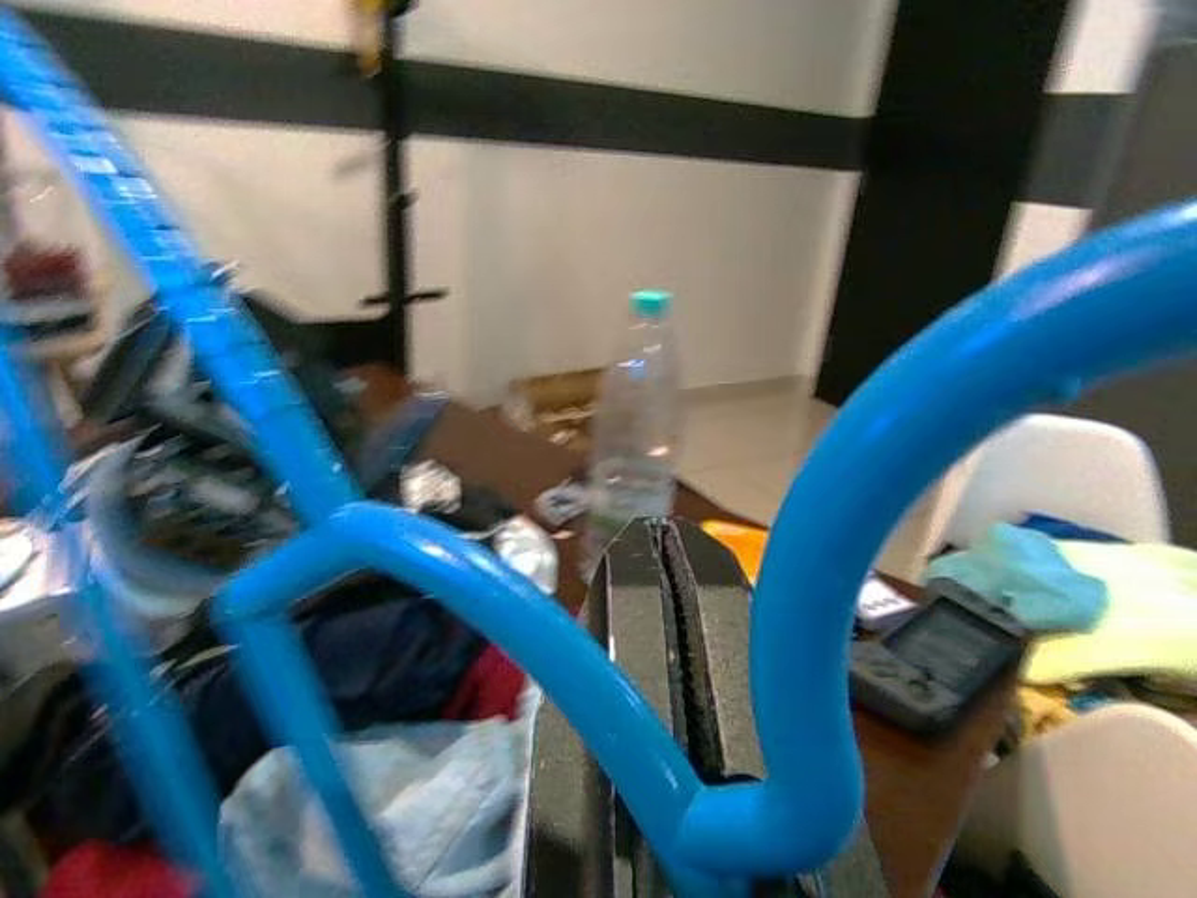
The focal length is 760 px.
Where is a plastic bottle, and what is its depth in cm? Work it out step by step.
Position in the image: (638, 416)
Edges: (593, 432), (678, 439)
Size in pixels = √((678 − 593)² + (439 − 432)²) = 85 px
Real size ≈ 7.5 cm
Distance from the camera = focal length × real size / size in pixels = 760 × 7.5 / 85 = 67.1 cm
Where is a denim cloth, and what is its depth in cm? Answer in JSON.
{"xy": [438, 786], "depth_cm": 33.8}
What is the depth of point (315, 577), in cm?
9.4
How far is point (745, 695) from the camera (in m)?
0.068
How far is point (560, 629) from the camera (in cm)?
6.5
